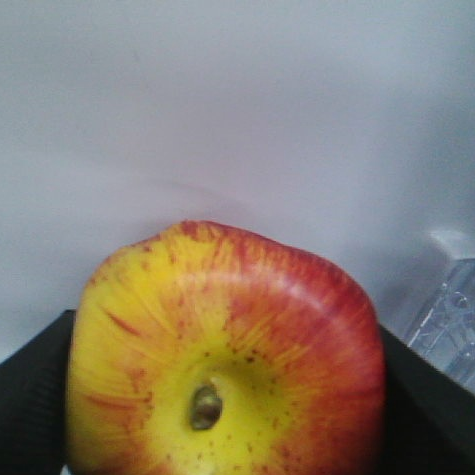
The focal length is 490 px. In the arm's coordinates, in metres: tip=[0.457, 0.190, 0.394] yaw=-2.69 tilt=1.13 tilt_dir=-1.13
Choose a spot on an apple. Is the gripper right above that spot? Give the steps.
Apple: at (227, 362)
Going straight down, the gripper lands at: (222, 346)
Offset right in the image ~ 0.000 m
Offset up in the image ~ -0.014 m
Image right, in the arm's axes = (cos(yaw), sin(yaw)) = (cos(-2.69), sin(-2.69)) = (-0.900, -0.436)
Image up, in the arm's axes = (-sin(yaw), cos(yaw)) = (0.436, -0.900)
Move = offset right * image right + offset up * image up = 0.000 * (-0.900, -0.436) + (-0.014) * (0.436, -0.900) = (-0.006, 0.013) m
Target = tip + move = (0.457, 0.190) + (-0.006, 0.013) = (0.451, 0.203) m
Length of the move = sqrt((-0.006)**2 + 0.013**2) = 0.014 m
Lined up (within 0.02 m)? 0.014 < 0.02, so yes
